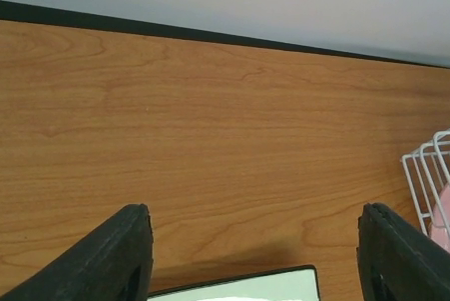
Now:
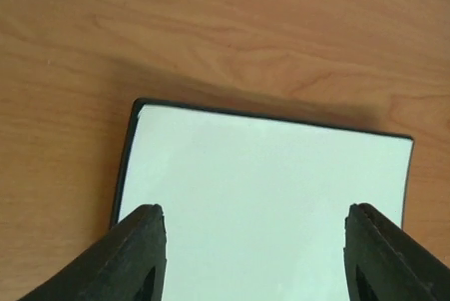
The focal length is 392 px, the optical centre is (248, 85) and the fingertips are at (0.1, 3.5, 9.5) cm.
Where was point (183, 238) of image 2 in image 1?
out of view
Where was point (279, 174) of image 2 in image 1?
out of view
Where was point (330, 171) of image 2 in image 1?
out of view
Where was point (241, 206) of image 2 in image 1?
out of view
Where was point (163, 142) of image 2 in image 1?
out of view
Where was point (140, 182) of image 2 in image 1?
out of view
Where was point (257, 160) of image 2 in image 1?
out of view
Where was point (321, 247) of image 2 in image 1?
out of view
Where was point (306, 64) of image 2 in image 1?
[202, 226]
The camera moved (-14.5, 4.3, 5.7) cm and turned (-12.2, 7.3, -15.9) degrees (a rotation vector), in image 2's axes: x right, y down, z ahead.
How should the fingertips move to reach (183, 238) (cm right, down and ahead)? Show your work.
In image 1: out of view, so can't triangulate
Estimated depth ≈ 19.8 cm
Right of the camera = (x − centre x) × depth ÷ focal length = (183 − 248) × 19.8 ÷ 392 = -3.3 cm
Down from the camera = (y − centre y) × depth ÷ focal length = (238 − 85) × 19.8 ÷ 392 = 7.7 cm
Offset = (right, down, depth) − fingertips = (-3.3, 7.7, 19.8) − (0.1, 3.5, 9.5) = (-3.4, 4.2, 10.3) cm
Would closing now pinch that exact spot? no
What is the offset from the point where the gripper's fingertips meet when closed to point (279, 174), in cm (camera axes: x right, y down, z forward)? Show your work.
In image 1: out of view, so can't triangulate
Estimated depth ≈ 23.4 cm
Right of the camera = (x − centre x) × depth ÷ focal length = (279 − 248) × 23.4 ÷ 392 = 1.9 cm
Down from the camera = (y − centre y) × depth ÷ focal length = (174 − 85) × 23.4 ÷ 392 = 5.3 cm
Offset = (right, down, depth) − fingertips = (1.9, 5.3, 23.4) − (0.1, 3.5, 9.5) = (1.8, 1.8, 13.9) cm
Would closing now pinch that exact spot? no
